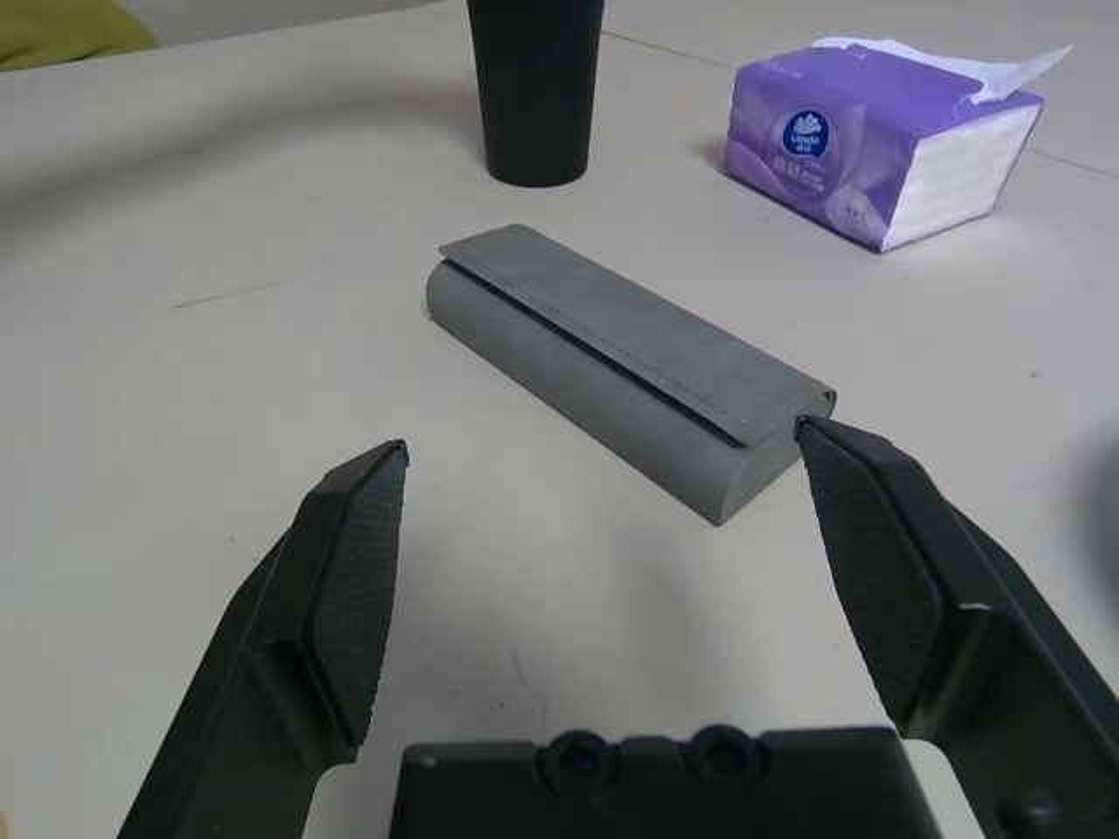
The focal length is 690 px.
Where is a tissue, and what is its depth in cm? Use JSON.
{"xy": [892, 140], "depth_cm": 31.3}
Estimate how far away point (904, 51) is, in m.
0.360
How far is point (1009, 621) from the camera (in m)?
0.075
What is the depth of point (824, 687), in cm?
17.4
